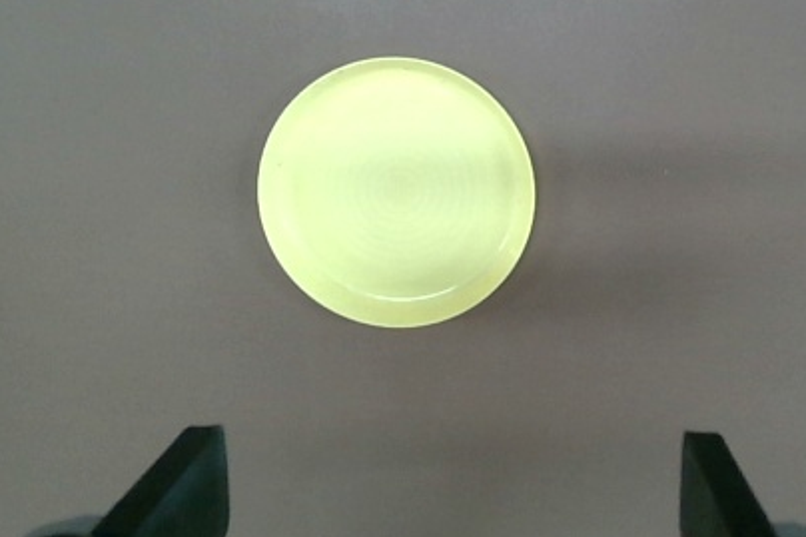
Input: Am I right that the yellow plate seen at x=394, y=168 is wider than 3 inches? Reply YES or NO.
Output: YES.
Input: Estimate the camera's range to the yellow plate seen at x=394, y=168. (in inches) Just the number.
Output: 20.9
